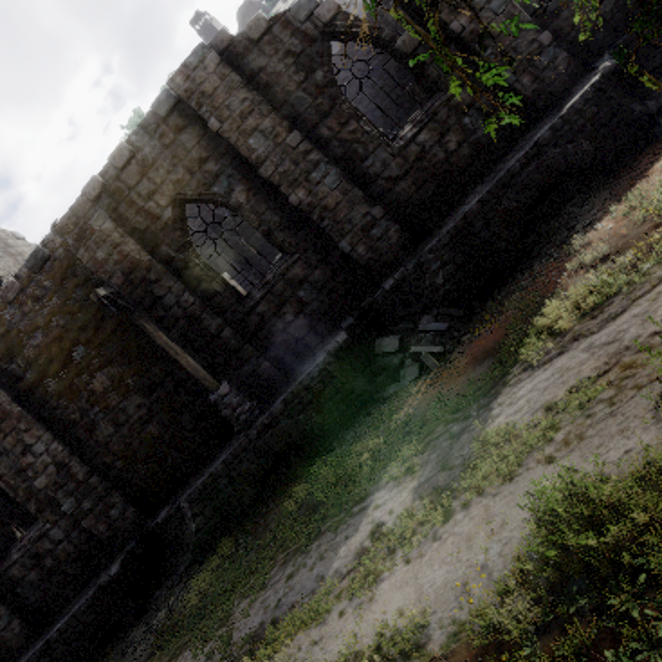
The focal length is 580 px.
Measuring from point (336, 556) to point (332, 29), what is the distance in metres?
11.5

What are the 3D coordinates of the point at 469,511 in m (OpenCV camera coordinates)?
(1.63, 2.18, 7.53)

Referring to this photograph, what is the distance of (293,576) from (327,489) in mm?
1871

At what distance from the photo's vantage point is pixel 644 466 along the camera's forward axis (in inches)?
240

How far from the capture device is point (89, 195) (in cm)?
1359

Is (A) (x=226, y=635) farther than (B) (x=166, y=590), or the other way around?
(B) (x=166, y=590)

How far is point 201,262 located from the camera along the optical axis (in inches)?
569

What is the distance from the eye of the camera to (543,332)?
9.50m

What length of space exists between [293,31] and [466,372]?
8.93 metres

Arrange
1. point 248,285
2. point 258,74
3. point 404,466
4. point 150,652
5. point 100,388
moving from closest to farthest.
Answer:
point 404,466 → point 150,652 → point 258,74 → point 100,388 → point 248,285

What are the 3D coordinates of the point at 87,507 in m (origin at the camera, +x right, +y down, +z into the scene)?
(-6.51, 4.68, 14.82)

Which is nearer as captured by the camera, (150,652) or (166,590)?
(150,652)

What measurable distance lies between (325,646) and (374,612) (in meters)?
0.84

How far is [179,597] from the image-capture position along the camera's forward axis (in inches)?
499

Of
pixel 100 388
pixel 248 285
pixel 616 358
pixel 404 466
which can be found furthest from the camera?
pixel 248 285

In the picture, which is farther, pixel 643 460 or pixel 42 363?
pixel 42 363

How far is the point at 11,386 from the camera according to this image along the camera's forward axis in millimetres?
14399

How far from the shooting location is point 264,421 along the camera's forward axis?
42.9 ft

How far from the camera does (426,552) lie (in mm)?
7506

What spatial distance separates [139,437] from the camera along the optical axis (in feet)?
49.0

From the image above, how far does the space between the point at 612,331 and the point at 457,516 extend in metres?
3.20

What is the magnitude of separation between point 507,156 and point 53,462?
1366 centimetres

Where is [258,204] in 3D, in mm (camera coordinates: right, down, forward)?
(-1841, -3166, 14094)
